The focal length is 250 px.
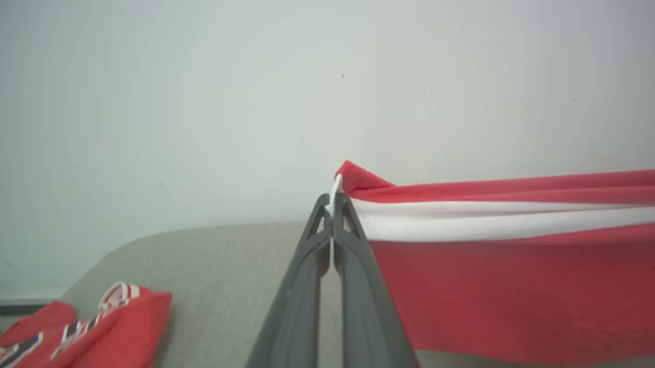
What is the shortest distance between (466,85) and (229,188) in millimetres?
591

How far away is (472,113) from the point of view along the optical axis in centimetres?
56.9

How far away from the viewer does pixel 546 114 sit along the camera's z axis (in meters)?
0.585

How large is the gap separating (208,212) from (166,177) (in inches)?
4.81

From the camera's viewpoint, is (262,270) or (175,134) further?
(175,134)

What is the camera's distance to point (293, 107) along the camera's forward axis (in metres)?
0.530

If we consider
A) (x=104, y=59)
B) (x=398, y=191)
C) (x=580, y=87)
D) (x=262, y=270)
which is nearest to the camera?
(x=398, y=191)

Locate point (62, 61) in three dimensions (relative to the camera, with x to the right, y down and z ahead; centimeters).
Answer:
(-52.9, -26.6, 45.0)

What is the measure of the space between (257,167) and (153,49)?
0.303 metres

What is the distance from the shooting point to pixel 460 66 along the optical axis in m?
0.528

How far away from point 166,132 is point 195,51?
0.179 m

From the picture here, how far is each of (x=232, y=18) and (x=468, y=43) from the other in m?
0.482

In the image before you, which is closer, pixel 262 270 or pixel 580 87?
pixel 262 270

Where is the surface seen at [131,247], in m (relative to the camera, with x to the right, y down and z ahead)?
(-0.352, 0.092, 0.425)

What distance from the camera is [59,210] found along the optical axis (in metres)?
0.562

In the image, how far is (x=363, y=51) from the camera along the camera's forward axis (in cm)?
50.2

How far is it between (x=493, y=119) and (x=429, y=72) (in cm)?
20.0

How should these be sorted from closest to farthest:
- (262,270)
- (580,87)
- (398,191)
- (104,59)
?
1. (398,191)
2. (262,270)
3. (104,59)
4. (580,87)

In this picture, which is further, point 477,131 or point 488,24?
point 477,131

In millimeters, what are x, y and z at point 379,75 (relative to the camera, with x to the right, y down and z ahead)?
(105, -254, 522)

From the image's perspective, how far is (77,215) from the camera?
1.876ft

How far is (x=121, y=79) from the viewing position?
0.477 m

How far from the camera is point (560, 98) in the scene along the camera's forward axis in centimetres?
57.2
